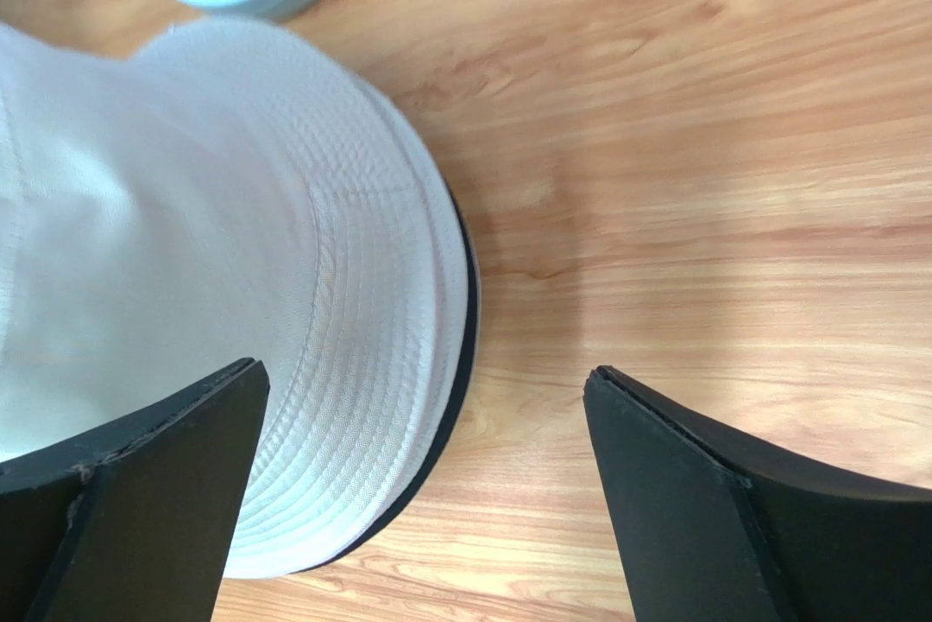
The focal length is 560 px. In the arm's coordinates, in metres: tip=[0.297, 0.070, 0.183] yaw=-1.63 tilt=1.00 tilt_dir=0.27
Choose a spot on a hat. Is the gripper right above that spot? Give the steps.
Hat: pixel (64, 223)
Going straight down, the gripper lands at: (563, 351)
Gap right in the picture ≈ -0.095 m
Gap up in the picture ≈ 0.042 m
Picture right, in the arm's axes = (cos(yaw), sin(yaw)) = (cos(-1.63), sin(-1.63)) = (-0.059, -0.998)
Picture up, in the arm's axes = (-sin(yaw), cos(yaw)) = (0.998, -0.059)
Move = gap right · picture right + gap up · picture up = -0.095 · (-0.059, -0.998) + 0.042 · (0.998, -0.059) = (0.048, 0.092) m
Goal = tip + move = (0.297, 0.070) + (0.048, 0.092) = (0.345, 0.162) m
Length of the move = √(0.048² + 0.092²) = 0.104 m
Lined up (within 0.02 m)? 0.104 ≥ 0.02, so no
